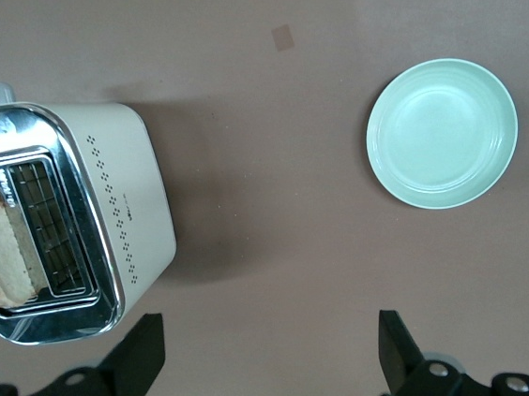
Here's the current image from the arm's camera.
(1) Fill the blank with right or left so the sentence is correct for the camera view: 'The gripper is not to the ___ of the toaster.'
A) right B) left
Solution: B
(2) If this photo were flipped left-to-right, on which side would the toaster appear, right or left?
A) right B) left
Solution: A
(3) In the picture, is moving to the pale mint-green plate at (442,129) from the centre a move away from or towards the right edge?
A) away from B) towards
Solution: B
